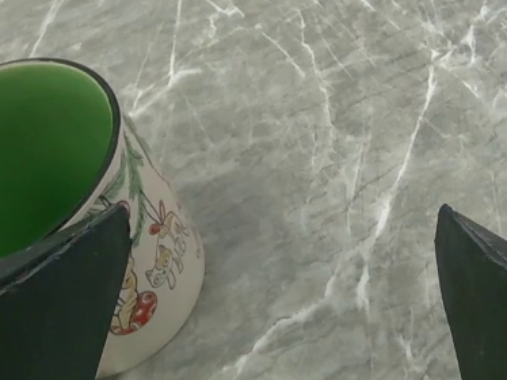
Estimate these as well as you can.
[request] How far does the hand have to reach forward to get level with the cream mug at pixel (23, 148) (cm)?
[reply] About 7.2 cm along the axis.
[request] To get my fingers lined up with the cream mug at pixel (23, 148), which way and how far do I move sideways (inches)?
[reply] Roughly 4.6 in left.
